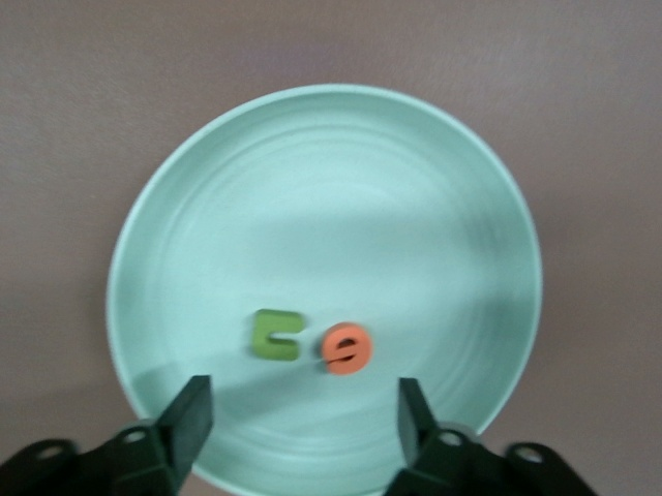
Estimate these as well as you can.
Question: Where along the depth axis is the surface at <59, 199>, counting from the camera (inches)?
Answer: 7

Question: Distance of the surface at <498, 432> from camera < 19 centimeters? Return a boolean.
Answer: False

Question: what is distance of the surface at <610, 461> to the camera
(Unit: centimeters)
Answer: 26

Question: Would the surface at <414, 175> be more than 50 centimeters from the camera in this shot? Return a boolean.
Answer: False

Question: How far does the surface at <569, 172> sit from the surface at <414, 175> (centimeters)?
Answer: 9

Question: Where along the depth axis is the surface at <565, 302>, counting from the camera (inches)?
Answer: 9

